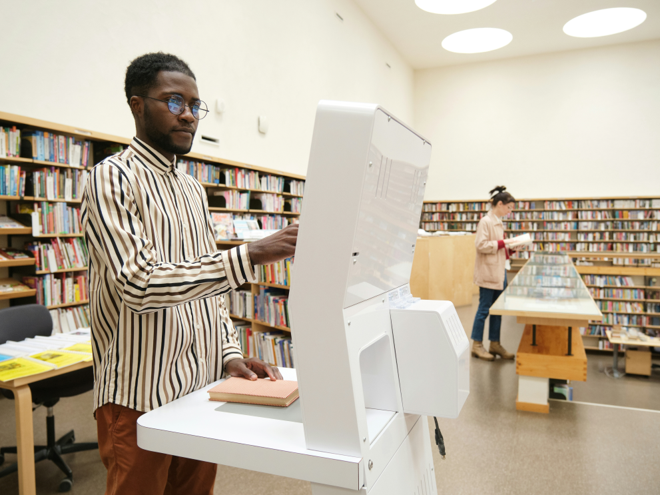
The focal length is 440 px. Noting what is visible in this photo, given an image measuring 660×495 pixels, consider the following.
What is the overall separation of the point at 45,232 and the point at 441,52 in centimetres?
994

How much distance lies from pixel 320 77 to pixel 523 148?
579 cm

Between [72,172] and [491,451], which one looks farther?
[72,172]

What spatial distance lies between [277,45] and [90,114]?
318cm

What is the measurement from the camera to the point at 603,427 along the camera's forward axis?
3.14 metres

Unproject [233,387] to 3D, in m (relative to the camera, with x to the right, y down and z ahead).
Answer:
(-0.22, 0.32, 1.01)

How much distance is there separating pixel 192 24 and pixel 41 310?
3.51 metres

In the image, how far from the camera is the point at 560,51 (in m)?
10.4

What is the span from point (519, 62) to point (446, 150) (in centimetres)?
263

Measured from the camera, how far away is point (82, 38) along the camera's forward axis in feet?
12.3

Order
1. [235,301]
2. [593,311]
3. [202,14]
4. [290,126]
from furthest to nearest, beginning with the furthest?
1. [290,126]
2. [202,14]
3. [235,301]
4. [593,311]

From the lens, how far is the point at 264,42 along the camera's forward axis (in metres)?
5.96

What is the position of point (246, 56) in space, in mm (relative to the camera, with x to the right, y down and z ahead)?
(-1066, -2439, 5675)

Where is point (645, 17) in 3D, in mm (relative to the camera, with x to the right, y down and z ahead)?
(6037, -4402, 8483)

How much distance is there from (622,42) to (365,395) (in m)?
11.9

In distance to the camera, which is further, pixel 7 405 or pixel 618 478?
pixel 7 405

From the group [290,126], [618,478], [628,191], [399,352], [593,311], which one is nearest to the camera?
[399,352]

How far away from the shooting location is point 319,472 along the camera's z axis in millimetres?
749

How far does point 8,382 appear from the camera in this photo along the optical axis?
1.84 metres

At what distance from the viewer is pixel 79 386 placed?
2461 mm

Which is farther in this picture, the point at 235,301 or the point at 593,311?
the point at 235,301

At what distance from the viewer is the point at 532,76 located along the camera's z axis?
34.7 feet

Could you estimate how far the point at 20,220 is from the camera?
10.8 ft
